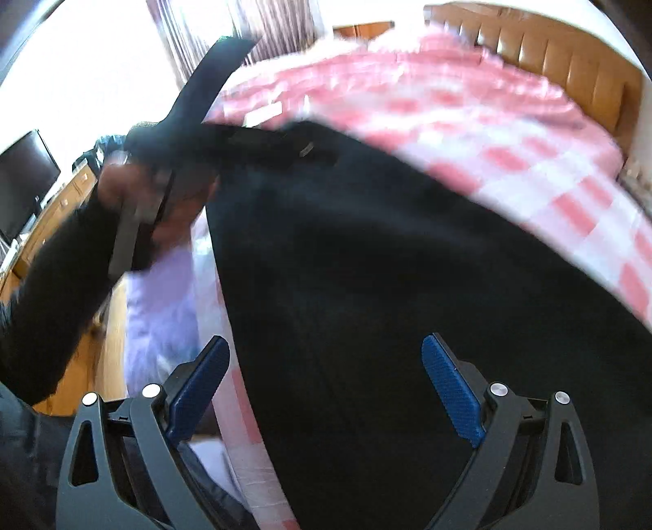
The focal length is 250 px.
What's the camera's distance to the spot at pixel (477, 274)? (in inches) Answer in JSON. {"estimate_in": 5.9}
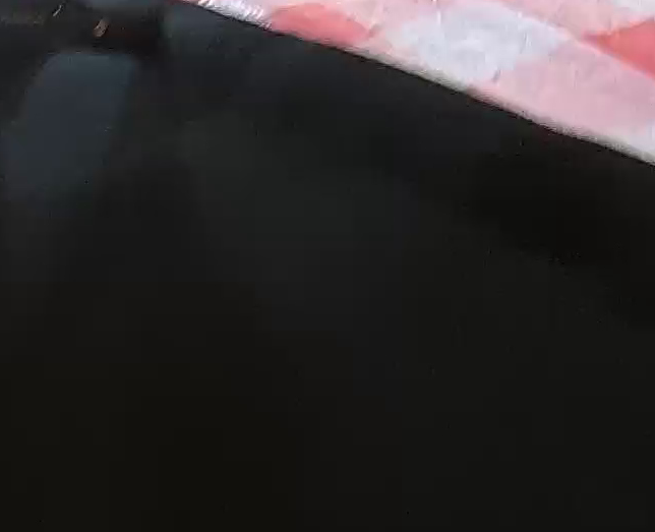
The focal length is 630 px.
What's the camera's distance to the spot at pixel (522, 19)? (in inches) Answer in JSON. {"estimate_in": 10.1}
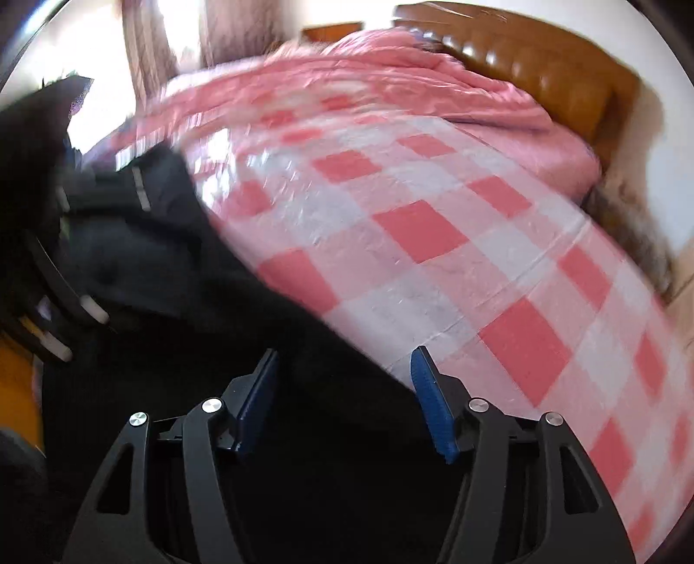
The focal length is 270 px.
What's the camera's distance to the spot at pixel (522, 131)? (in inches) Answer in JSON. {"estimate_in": 25.7}
